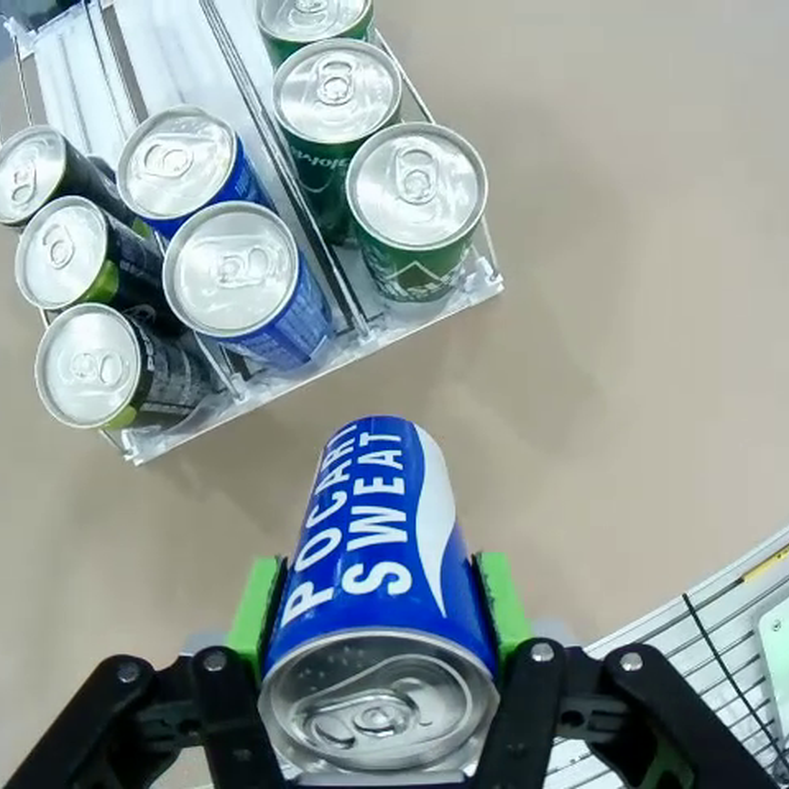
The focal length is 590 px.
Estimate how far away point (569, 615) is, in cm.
33.5
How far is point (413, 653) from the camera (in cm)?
9.9
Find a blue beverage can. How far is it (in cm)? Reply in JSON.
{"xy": [382, 658], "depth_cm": 9.9}
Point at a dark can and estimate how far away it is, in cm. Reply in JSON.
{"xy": [107, 373], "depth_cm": 22.6}
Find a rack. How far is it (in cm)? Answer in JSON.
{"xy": [119, 61], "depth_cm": 36.4}
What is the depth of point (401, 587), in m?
0.111
